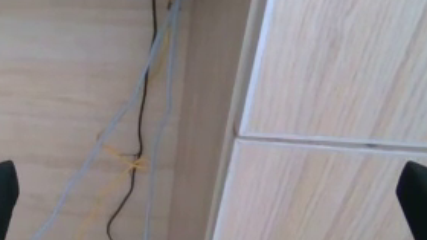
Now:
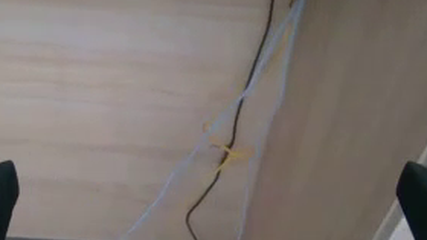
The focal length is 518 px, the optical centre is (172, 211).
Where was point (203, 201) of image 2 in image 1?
[122, 211]
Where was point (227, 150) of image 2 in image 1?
[134, 158]
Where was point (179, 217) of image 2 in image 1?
[97, 228]
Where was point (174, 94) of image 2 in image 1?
[71, 101]
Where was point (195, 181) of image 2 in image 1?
[110, 190]
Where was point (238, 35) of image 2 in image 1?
[126, 40]
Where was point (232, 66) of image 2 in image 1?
[125, 72]
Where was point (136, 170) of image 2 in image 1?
[47, 180]
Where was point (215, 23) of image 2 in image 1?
[100, 28]
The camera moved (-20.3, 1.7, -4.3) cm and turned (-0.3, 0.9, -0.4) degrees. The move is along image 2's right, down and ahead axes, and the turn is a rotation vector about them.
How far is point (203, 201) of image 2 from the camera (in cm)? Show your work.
Match in image 1: (122, 211)
Lens distortion: small
With the camera's turn undone = (122, 211) rotated by (0.3, -0.9, 0.4) degrees = (114, 208)
Shift in x = 114 - 203 = -89 px
Pixels from centre = 114 - 172 = -58 px
Depth = (focal length × move right - pixels from centre × move ahead) / shift = (518 × (-20.3) - (-58) × (-4.3)) / (-89) = (-10515.4 - 249.4) / (-89) = -10764.8 / (-89) = 121.0 cm
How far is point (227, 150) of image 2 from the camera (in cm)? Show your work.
Match in image 1: (134, 158)
Lens distortion: small
With the camera's turn undone = (134, 158) rotated by (0.3, -0.9, 0.4) degrees = (126, 155)
Shift in x = 126 - 227 = -101 px
Pixels from centre = 126 - 172 = -46 px
Depth = (focal length × move right - pixels from centre × move ahead) / shift = (518 × (-20.3) - (-46) × (-4.3)) / (-101) = (-10515.4 - 197.8) / (-101) = -10713.2 / (-101) = 106.1 cm
